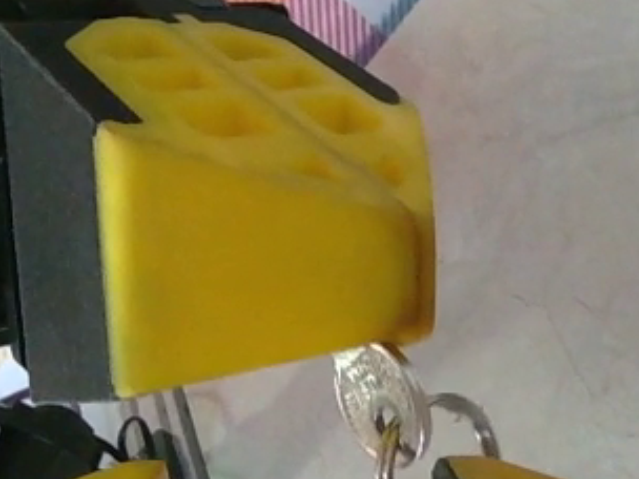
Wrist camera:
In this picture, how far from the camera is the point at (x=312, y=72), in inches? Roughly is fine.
Depth: 5 in.

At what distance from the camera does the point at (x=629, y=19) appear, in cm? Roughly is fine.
The camera is 49 cm from the point at (x=629, y=19).

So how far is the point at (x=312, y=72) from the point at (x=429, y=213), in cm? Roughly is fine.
It's about 4 cm.

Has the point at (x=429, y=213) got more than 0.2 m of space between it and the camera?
No

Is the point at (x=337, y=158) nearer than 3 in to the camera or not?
No

